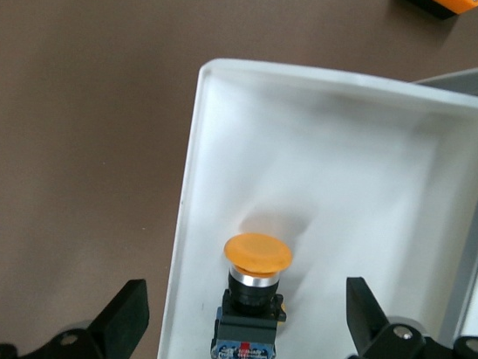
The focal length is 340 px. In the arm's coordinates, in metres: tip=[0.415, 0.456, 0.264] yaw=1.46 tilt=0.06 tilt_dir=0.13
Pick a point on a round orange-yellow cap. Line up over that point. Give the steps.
Round orange-yellow cap: at (256, 253)
Where the gripper would land: (247, 268)
Gap right in the picture ≈ 0.004 m
Gap up in the picture ≈ 0.006 m
Picture right, in the arm's axes = (cos(yaw), sin(yaw)) = (cos(1.46), sin(1.46)) = (0.111, 0.994)
Picture up, in the arm's axes = (-sin(yaw), cos(yaw)) = (-0.994, 0.111)
Move = gap right × picture right + gap up × picture up = 0.004 × (0.111, 0.994) + 0.006 × (-0.994, 0.111) = (-0.006, 0.005) m
New position = tip + move = (0.415, 0.456) + (-0.006, 0.005) = (0.409, 0.461) m
Distance to move = √((-0.006)² + 0.005²) = 0.008 m
Lined up before the move (within 0.02 m)? 0.008 < 0.02, so yes
